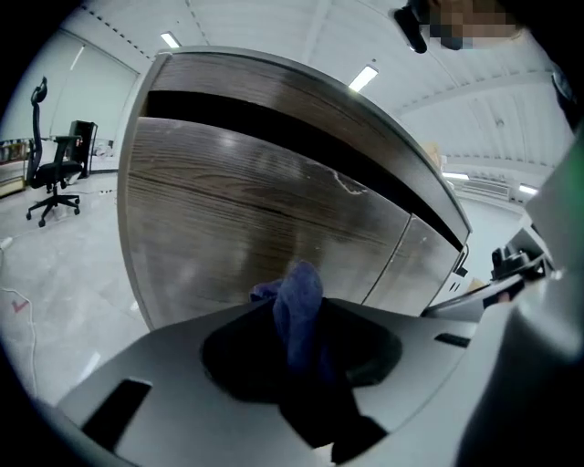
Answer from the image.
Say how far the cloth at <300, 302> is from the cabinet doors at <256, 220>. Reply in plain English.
Taking depth into account, the cloth at <300, 302> and the cabinet doors at <256, 220> are 8.7 centimeters apart.
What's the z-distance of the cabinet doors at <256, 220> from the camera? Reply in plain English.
From where the picture was taken, the cabinet doors at <256, 220> are about 13.2 centimeters away.
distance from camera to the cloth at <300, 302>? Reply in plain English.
The picture puts the cloth at <300, 302> at a depth of 7.9 centimeters.
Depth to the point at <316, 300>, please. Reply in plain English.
The point at <316, 300> appears at a camera distance of 8.2 centimeters.
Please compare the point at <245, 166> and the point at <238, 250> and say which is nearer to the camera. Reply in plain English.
Looking at the point at <245, 166> and the point at <238, 250>, what sits nearer the lens is the point at <245, 166>.
